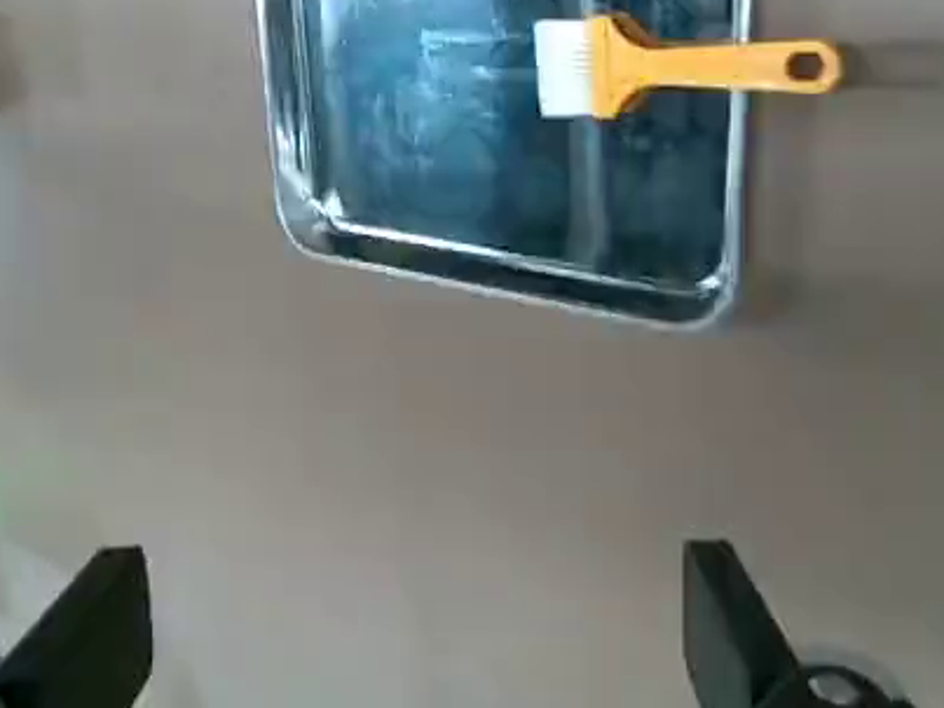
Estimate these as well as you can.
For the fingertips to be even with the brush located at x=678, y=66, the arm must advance 22.7 cm.
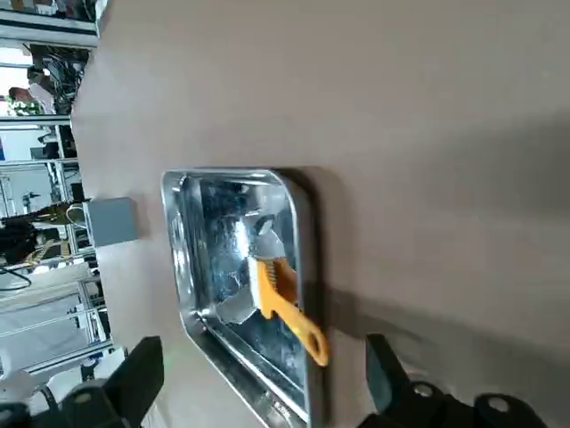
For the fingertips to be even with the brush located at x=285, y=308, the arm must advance 6.1 cm.
